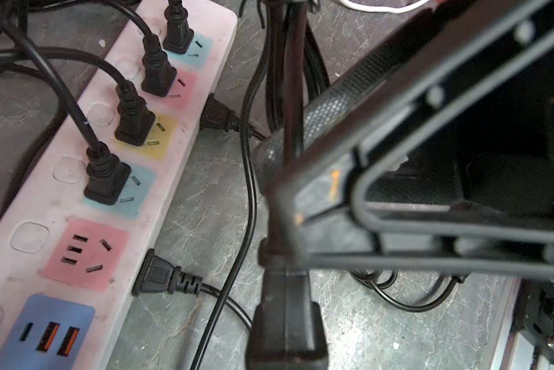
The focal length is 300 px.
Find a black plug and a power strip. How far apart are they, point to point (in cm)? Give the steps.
Black plug: at (135, 117), depth ≈ 19.4 cm
Power strip: at (15, 349), depth ≈ 15.2 cm
Offset across the image ≈ 12.3 cm
Depth offset = 19.4 - 15.2 = 4.2 cm
Straight-line distance = √(offset across the image² + depth offset²) = √(12.3² + 4.2²) = 13.0 cm
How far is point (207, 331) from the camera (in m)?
0.202
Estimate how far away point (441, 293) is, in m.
0.284
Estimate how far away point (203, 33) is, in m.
0.265
